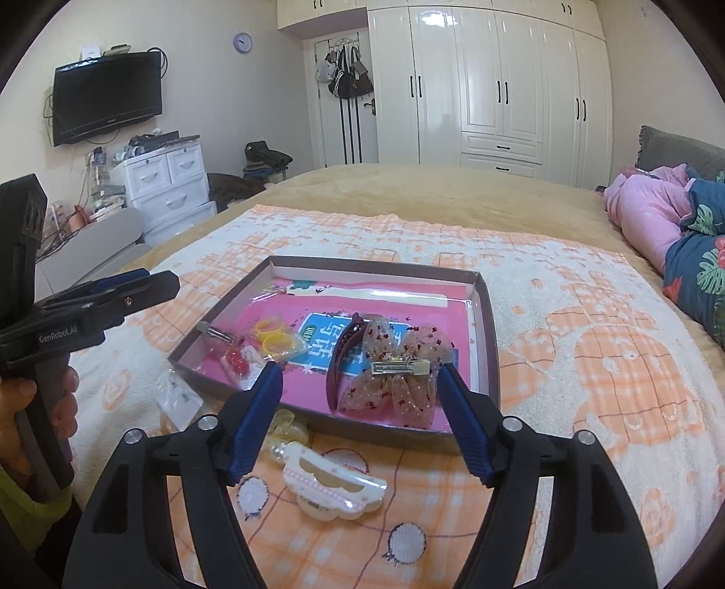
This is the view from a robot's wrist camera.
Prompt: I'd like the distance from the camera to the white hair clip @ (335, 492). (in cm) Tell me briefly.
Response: In camera coordinates, the white hair clip @ (335, 492) has a depth of 14.5 centimetres.

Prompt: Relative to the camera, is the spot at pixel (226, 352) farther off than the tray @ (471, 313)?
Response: no

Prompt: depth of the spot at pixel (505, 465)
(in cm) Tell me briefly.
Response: The estimated depth of the spot at pixel (505, 465) from the camera is 5.8 centimetres.

